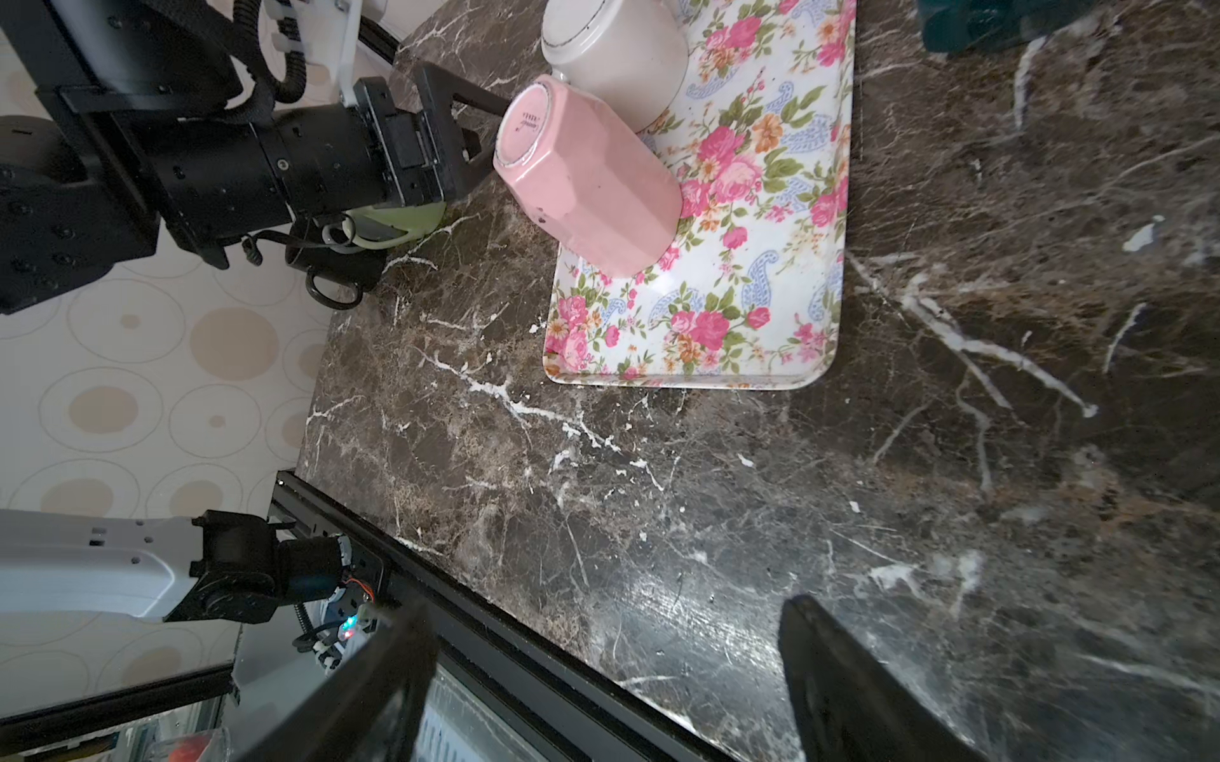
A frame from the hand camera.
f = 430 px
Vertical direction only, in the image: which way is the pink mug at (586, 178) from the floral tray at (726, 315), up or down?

up

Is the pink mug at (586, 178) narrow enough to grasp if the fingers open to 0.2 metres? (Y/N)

Y

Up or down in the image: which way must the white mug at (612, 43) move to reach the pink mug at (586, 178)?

down

